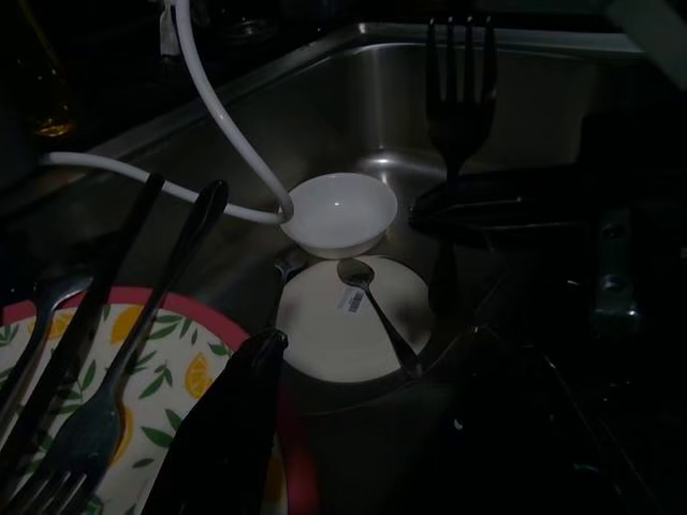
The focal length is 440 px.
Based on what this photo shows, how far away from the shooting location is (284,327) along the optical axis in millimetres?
431

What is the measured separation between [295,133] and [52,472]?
0.433 m

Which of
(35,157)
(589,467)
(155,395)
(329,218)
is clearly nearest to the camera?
(589,467)

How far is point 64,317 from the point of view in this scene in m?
0.185

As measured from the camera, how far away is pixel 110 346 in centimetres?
17.3

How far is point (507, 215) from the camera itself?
0.524ft

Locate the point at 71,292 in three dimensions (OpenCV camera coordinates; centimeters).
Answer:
(-12.6, 1.5, 19.3)

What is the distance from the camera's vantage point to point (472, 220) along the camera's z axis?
0.166 metres

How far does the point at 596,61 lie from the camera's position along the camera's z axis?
433 mm

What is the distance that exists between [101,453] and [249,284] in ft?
1.096

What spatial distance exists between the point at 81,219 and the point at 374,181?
0.324m

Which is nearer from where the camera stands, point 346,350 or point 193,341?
point 193,341

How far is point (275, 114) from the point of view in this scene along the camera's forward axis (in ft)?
1.563

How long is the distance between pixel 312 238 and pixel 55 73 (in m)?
0.272

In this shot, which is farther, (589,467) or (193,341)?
(193,341)

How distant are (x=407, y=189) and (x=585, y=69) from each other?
23.9 centimetres

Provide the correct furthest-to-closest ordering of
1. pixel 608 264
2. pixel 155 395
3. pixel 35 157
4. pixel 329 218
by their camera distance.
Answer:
pixel 329 218
pixel 35 157
pixel 155 395
pixel 608 264

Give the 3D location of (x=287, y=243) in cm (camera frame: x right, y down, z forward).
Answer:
(-7.2, -1.9, 49.9)

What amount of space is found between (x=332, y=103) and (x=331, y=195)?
0.118 m

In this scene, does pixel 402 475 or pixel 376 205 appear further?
pixel 376 205

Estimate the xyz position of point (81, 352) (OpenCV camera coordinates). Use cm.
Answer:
(-11.0, 3.8, 17.4)

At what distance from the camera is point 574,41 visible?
446 millimetres

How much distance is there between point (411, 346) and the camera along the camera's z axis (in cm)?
40.0
